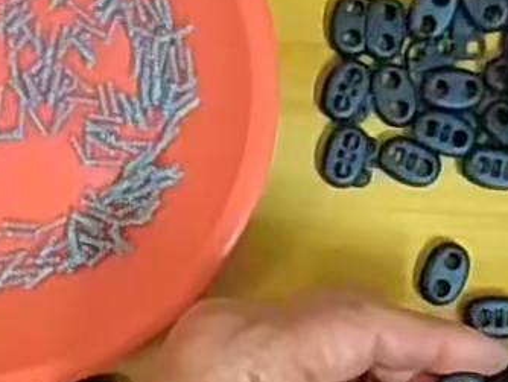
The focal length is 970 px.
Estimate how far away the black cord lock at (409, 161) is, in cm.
33.7
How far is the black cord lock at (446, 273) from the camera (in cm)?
33.9
